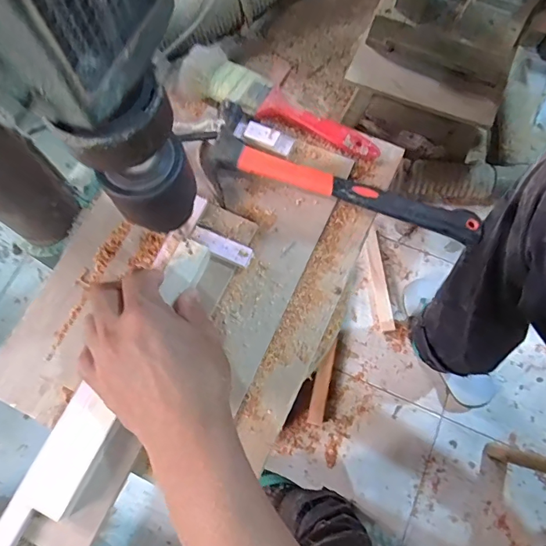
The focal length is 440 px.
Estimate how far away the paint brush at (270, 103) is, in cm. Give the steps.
Edge pixels: (177, 79), (379, 150)
Real span across the line of sight ≈ 21.6 cm
Span in pixels = √((379 - 177)² + (150 - 79)²) = 214 px
Depth = focal length × real span / span in pixels = 440 × 21.6 / 214 = 44.4 cm
